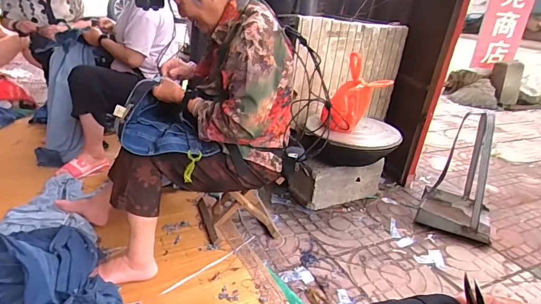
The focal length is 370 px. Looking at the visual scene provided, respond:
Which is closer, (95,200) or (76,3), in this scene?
(95,200)

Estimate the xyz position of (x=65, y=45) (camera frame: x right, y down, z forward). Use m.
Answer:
(-0.987, -0.516, 1.782)

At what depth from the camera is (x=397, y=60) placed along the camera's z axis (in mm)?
1716

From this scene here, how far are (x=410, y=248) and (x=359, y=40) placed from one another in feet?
2.839

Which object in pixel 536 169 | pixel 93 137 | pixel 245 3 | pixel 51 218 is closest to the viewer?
pixel 245 3

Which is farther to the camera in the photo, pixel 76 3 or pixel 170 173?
pixel 76 3

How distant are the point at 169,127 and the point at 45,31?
178.0cm

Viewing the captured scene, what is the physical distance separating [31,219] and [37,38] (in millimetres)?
1524

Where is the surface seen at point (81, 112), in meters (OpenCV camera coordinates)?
(-0.802, -0.169, 1.565)

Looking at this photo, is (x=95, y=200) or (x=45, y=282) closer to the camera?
(x=45, y=282)

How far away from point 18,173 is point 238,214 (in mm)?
1046

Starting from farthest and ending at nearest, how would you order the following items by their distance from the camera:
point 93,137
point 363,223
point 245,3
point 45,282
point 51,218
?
point 93,137
point 363,223
point 51,218
point 245,3
point 45,282

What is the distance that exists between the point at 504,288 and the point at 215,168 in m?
1.025

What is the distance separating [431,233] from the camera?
1.475m

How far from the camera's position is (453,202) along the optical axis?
5.462 feet

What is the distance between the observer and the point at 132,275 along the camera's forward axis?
1.100 metres

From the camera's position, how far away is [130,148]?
1.010 meters

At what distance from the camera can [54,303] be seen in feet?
2.922

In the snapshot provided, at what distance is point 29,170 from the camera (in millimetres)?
1711

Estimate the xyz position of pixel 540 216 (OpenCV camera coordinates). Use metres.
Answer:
(1.198, 0.285, 1.642)

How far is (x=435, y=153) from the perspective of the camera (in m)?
2.150

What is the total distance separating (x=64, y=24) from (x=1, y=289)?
6.209 ft

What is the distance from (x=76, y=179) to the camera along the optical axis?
1578 millimetres
